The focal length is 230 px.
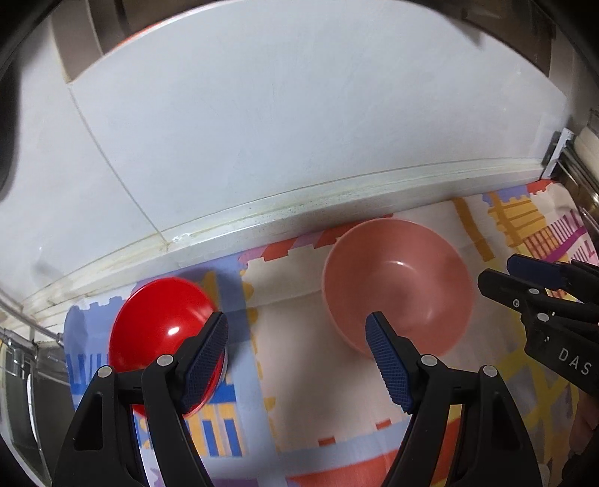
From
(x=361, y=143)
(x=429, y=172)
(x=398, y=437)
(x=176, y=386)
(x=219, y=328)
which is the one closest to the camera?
(x=176, y=386)

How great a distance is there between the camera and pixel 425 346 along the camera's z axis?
0.14 m

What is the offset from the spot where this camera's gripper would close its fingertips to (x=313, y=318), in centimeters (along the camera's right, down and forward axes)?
(1.5, 2.2, 6.6)

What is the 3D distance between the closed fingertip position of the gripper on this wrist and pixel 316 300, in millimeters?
76

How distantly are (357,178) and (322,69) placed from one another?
11.4 centimetres

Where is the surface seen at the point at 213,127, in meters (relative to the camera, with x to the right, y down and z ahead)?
(-0.060, -0.092, 0.141)

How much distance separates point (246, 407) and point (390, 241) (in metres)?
0.19

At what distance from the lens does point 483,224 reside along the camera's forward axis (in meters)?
0.23

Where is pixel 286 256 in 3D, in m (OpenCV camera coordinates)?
(-0.010, 0.002, 0.227)

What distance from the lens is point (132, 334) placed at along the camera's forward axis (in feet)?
0.52

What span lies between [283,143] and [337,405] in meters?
0.21

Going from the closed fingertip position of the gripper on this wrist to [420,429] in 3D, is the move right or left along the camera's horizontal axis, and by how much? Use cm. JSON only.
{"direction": "right", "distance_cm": 3.3}

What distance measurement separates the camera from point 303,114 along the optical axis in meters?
0.15

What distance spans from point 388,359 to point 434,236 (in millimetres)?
136

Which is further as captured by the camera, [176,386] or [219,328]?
[219,328]

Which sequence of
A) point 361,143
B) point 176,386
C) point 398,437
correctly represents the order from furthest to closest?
point 361,143, point 398,437, point 176,386

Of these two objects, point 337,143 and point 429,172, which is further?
point 429,172

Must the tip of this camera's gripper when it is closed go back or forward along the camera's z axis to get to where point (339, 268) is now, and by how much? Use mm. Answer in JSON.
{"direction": "forward", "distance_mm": 47}

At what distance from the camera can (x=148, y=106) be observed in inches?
4.29

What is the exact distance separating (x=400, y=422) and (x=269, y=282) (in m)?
0.17

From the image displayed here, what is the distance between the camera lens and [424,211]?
23.8 centimetres

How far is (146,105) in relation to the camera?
10.8 cm

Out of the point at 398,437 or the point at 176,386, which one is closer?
the point at 176,386

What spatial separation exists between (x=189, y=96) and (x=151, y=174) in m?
0.07

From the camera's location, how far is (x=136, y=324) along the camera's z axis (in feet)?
0.54

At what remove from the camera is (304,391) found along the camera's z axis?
16.4 centimetres

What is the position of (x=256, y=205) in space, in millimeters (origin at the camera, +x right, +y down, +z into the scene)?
(-38, -46, 212)
